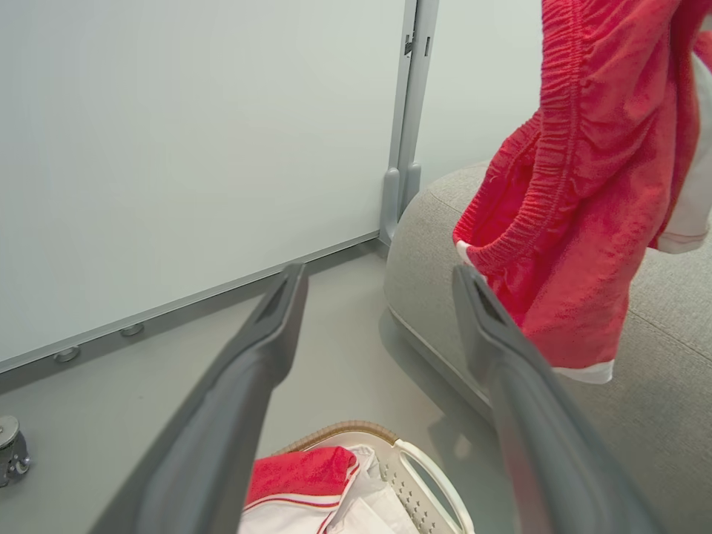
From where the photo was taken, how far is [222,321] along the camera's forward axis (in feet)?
2.36

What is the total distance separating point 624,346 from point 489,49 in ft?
2.42

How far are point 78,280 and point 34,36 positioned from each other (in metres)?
0.32

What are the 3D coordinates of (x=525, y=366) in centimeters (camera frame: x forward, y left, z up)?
(7.3, -3.5, -2.1)

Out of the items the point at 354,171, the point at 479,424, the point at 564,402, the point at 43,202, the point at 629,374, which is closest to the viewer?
the point at 564,402

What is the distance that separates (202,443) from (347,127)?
68.4cm

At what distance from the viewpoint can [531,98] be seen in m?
0.98

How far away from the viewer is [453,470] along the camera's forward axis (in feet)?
1.70

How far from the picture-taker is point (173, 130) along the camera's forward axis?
505mm

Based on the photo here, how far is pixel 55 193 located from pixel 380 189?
0.58 meters

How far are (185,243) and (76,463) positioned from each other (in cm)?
34.6

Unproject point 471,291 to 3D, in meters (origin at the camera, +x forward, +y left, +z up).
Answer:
(0.093, -0.030, -0.006)

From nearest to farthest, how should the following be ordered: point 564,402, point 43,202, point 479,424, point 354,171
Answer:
point 564,402 → point 43,202 → point 479,424 → point 354,171

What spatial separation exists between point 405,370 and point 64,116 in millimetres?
617

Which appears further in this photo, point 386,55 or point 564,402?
point 386,55

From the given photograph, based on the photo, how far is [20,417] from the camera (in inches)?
21.40

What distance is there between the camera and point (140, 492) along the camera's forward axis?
2.12 inches

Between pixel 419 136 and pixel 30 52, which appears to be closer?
pixel 30 52

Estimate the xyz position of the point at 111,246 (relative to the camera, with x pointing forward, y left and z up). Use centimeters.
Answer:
(53.9, 36.2, 3.1)

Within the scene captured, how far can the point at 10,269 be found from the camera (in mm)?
474

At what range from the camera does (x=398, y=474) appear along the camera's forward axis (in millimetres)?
411

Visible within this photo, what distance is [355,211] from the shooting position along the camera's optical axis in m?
0.81

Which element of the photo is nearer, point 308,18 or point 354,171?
point 308,18
